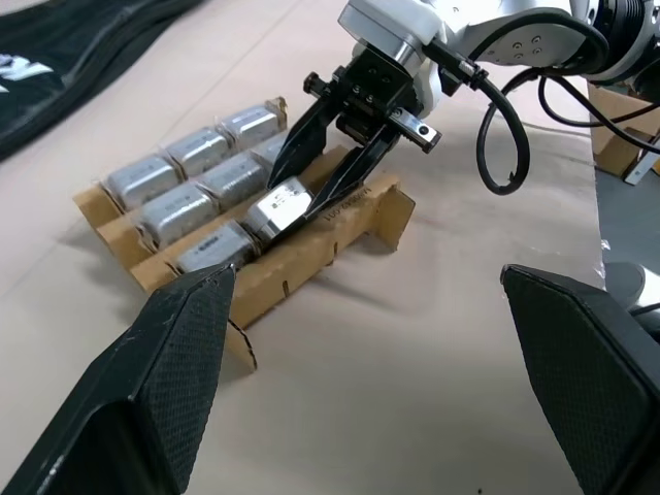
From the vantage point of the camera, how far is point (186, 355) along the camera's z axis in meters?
0.072

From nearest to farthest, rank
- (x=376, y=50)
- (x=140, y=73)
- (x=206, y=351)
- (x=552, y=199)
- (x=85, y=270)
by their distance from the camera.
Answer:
(x=206, y=351) → (x=376, y=50) → (x=85, y=270) → (x=552, y=199) → (x=140, y=73)

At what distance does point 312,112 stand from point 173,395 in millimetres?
213

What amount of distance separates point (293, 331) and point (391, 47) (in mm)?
170

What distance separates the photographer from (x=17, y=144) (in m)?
0.335

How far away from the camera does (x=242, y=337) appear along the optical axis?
0.208 metres

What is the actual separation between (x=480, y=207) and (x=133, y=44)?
41.4 centimetres

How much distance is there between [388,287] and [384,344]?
0.138 ft

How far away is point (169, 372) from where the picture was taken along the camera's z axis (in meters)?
0.065

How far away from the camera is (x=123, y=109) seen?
38.0cm

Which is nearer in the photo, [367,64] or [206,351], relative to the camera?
[206,351]

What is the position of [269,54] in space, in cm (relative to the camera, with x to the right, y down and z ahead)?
(-7.0, -22.4, 45.8)

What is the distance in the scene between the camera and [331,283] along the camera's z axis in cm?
26.7

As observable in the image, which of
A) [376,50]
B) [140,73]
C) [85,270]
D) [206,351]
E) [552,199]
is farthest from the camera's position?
[140,73]

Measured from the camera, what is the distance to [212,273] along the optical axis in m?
0.091

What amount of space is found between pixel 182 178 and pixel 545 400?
0.842 ft

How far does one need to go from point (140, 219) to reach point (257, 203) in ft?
0.228

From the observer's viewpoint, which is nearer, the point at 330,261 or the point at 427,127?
the point at 427,127

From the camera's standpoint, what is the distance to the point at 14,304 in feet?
0.805

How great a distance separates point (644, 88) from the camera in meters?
0.297

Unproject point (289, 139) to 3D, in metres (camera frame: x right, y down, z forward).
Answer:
(-0.026, -0.069, 0.250)

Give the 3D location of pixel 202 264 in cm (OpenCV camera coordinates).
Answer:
(-6.8, 0.8, 21.5)
